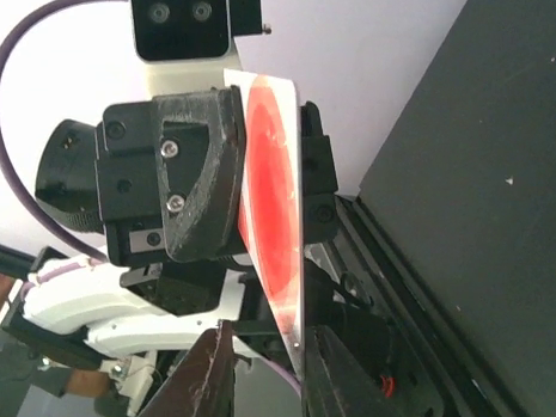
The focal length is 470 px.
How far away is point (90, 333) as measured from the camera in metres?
0.476

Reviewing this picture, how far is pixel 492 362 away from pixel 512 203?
127mm

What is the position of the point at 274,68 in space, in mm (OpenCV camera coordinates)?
(-5, -194, 641)

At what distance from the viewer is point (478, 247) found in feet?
1.321

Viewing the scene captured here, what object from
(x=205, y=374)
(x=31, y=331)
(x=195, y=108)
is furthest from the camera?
(x=31, y=331)

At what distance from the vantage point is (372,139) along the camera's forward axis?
70.0 cm

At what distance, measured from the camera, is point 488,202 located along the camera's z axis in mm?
414

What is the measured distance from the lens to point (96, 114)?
62.3 cm

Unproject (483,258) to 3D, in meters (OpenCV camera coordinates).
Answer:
(0.169, 0.041, 0.394)

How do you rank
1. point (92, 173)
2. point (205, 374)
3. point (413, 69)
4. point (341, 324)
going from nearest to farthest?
point (205, 374), point (92, 173), point (341, 324), point (413, 69)

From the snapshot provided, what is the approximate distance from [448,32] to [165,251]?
0.525 meters

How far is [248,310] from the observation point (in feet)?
1.308

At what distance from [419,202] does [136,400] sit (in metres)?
1.158

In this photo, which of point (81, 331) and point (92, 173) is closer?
point (92, 173)

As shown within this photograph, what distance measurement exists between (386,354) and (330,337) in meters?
0.367

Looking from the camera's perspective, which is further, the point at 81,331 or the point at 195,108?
the point at 81,331

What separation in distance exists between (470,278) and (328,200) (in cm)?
24.9

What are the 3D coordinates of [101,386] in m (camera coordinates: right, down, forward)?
(-0.532, 0.535, 1.396)

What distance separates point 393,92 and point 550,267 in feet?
1.309

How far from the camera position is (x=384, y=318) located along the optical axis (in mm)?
453

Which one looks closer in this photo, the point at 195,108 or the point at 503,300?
the point at 195,108

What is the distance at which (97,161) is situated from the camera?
192 millimetres

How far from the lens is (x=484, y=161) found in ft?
1.431
